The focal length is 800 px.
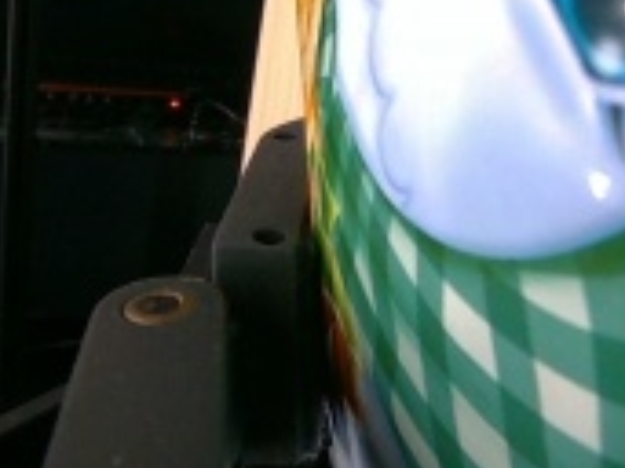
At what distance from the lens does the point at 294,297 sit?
99mm

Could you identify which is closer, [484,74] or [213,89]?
[484,74]

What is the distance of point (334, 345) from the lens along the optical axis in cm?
9.7

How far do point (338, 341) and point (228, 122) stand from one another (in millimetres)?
1952

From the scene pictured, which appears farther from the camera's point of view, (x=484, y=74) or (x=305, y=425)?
(x=305, y=425)

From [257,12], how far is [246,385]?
1.869m

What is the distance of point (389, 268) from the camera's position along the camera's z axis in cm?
7.8

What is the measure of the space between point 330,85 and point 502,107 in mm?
28

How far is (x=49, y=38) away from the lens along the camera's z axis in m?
1.840

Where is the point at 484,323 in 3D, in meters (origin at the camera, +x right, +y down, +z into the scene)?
(0.015, 0.008, 0.068)

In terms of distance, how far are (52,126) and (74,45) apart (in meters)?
0.216

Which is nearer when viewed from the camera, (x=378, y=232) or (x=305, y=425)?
(x=378, y=232)

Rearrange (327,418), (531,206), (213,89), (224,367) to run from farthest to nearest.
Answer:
(213,89) → (327,418) → (224,367) → (531,206)

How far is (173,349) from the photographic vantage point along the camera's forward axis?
8.3 centimetres

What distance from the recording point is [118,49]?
74.94 inches

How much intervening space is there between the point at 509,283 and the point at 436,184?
0.011 meters

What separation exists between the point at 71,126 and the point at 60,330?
70.2 cm

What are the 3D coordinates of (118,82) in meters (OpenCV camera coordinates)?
(-0.459, -0.369, 1.974)

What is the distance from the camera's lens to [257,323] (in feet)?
0.328

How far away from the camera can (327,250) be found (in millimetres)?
96

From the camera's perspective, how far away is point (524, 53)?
2.35 inches

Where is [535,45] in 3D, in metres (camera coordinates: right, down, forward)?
(0.017, -0.014, 0.059)

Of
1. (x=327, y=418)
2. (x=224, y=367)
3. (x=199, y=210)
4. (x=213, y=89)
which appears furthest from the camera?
(x=213, y=89)
